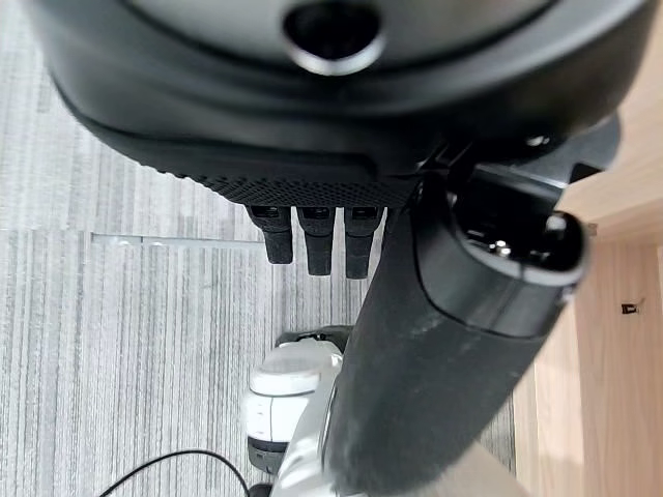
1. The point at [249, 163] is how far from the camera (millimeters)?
roughly 63 millimeters
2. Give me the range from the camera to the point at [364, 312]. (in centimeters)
roughly 8.1 centimeters
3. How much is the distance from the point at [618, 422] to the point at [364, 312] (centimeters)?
roughly 83.7 centimeters
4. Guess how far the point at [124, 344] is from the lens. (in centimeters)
roughly 54.0 centimeters
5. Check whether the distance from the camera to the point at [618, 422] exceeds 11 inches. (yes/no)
yes
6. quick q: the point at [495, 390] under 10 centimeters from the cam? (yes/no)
yes
